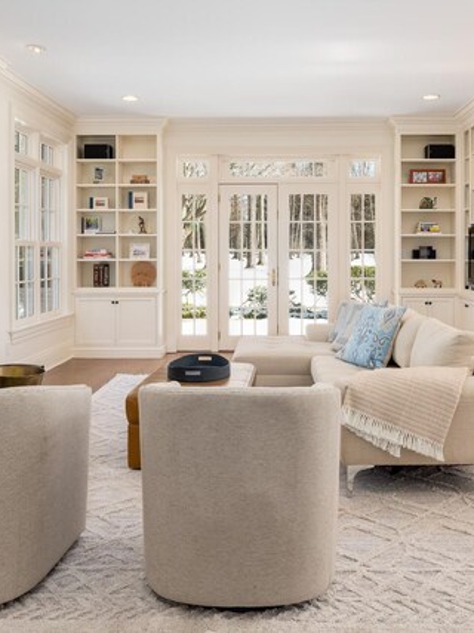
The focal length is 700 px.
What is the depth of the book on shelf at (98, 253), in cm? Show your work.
Edge pixels: (82, 255), (114, 255)
Real span ≈ 37.9 cm
Span in pixels = 114 - 82 = 32 px
Distance = focal length × real span / span in pixels = 700 × 37.9 / 32 = 829.1 cm
